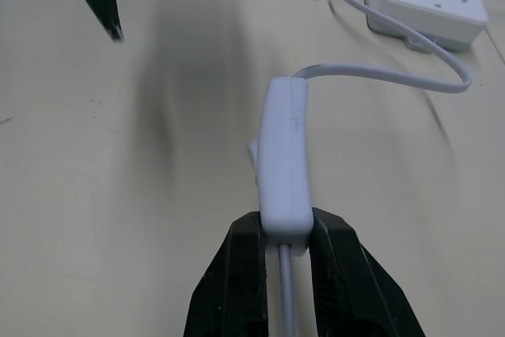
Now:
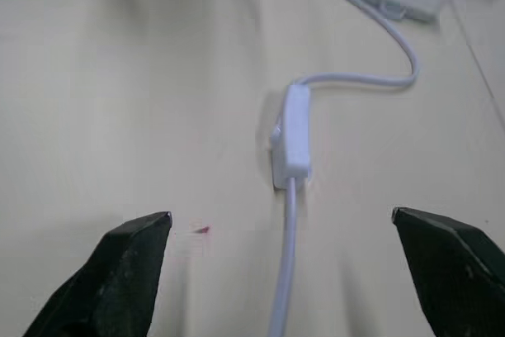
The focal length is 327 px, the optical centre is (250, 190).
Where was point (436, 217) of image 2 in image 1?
on the gripper
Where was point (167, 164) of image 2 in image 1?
[199, 253]
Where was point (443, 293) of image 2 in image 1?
on the gripper
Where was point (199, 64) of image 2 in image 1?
[223, 133]
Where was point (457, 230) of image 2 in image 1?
on the gripper
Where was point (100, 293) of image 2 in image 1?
on the gripper
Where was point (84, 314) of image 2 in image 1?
on the gripper
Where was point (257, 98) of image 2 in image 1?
hidden
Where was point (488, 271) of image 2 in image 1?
on the gripper
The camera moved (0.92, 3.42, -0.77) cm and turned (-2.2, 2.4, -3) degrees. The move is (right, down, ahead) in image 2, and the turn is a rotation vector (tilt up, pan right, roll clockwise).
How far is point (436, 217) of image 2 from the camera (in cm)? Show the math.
Same point in image 1: it moves with the camera, so can't triangulate
Estimated depth ≈ 8.5 cm
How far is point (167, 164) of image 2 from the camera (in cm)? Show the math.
Same point in image 1: (199, 253)
Lens distortion: small
Without the rotation = (199, 253) rotated by (2.2, -2.4, 3) degrees = (182, 237)
Shift in y = 237 - 164 = 73 px
Pixels from centre = 237 - 190 = 47 px
Depth = (focal length * move down - pixels from centre * move ahead) / shift = (327 * 3.42 - 47 * (-0.77)) / 73 = (1118.34 - (-36.19)) / 73 = 1154.53 / 73 = 15.8 cm
